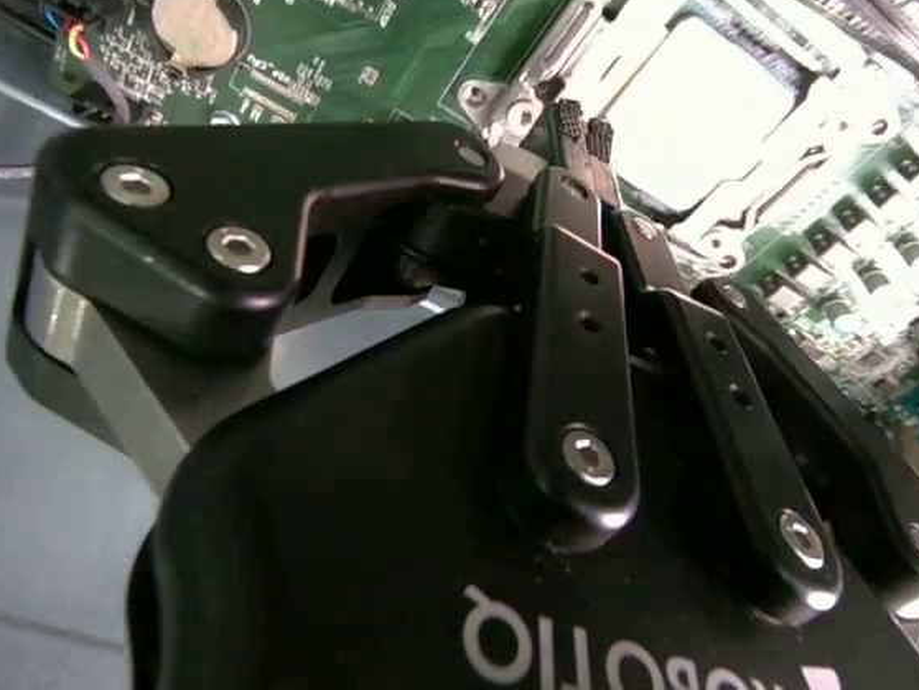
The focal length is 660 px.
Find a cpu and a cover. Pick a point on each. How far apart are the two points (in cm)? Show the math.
Cpu: pixel (717, 106), depth ≈ 16.5 cm
Cover: pixel (572, 56), depth ≈ 15.8 cm
Gap in the image plane ≈ 3.9 cm
Depth gap = 16.5 - 15.8 = 0.7 cm
Straight-line distance = √(gap in the image plane² + depth gap²) = √(3.9² + 0.7²) = 4.0 cm
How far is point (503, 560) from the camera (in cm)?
6.4
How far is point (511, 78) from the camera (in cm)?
16.8
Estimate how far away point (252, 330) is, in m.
0.074
